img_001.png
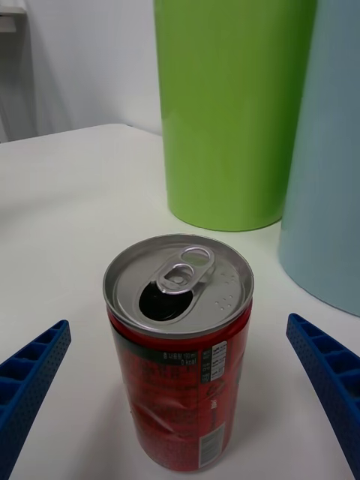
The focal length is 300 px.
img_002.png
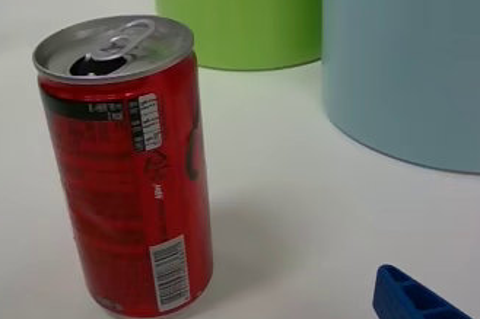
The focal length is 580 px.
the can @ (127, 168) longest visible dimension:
0.11 m
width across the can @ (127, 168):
0.05 m
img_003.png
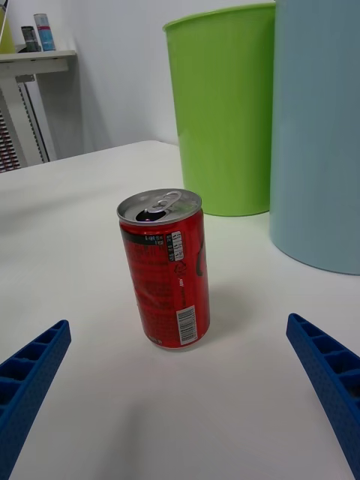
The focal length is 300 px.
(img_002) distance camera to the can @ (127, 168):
0.18 m
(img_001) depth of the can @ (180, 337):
0.08 m
